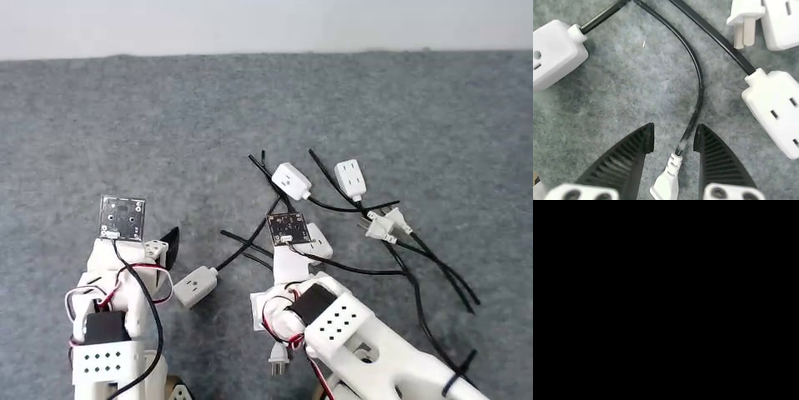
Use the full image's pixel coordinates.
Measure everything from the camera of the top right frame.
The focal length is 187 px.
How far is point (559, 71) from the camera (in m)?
0.128
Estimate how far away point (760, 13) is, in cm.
10.1
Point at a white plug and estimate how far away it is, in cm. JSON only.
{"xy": [667, 185], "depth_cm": 14.2}
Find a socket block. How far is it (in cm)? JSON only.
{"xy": [554, 54], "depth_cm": 12.1}
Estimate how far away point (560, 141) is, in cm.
15.9
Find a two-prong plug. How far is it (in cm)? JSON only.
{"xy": [743, 23], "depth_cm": 10.7}
